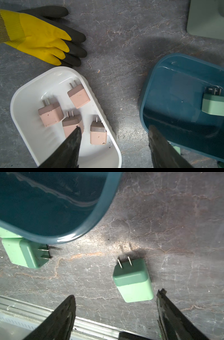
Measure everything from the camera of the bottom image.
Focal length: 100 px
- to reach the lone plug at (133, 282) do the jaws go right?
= yes
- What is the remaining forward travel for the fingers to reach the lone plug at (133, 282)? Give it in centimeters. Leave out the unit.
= 2.9
